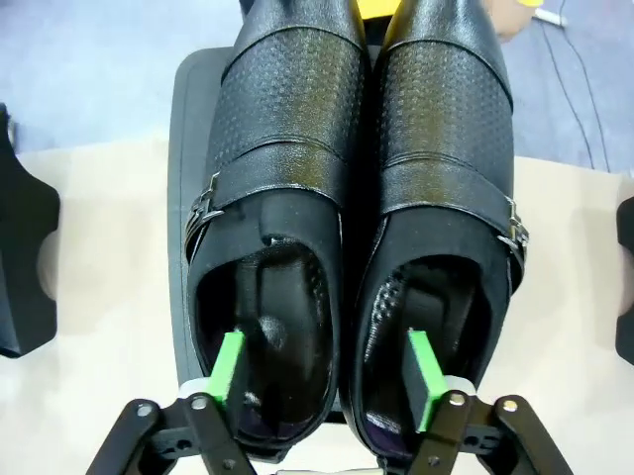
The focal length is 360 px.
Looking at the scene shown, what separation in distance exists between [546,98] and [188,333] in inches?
54.77

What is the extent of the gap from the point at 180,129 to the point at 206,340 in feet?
0.46

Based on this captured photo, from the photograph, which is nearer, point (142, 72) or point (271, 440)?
point (271, 440)

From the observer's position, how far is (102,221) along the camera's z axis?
324 mm

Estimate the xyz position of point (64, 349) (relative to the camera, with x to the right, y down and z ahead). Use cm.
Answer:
(-28.0, 11.7, 31.6)

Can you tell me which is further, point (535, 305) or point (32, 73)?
point (32, 73)

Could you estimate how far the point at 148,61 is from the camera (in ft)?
4.29

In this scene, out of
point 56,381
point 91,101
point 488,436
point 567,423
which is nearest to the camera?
point 488,436

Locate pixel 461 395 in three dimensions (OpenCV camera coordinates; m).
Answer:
(0.042, 0.044, 0.093)

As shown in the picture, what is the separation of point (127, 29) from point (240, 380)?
1883mm

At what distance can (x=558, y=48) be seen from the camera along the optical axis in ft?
3.53

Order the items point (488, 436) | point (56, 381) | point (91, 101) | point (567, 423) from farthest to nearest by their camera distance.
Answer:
point (91, 101), point (56, 381), point (567, 423), point (488, 436)

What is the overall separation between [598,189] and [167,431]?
0.40 metres

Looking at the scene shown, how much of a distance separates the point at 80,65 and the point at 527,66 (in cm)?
202.4

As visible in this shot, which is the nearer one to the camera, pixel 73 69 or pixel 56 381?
pixel 56 381

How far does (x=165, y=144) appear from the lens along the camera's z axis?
0.33 m

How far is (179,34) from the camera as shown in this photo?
4.265 feet

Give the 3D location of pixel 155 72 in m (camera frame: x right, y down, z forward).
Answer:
(-0.693, -0.732, 1.300)

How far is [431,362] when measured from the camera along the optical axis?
0.11 m

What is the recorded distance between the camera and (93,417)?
30.6 centimetres

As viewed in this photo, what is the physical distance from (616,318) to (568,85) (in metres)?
1.25

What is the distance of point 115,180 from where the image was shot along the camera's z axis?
1.072 feet

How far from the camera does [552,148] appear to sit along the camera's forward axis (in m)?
1.05
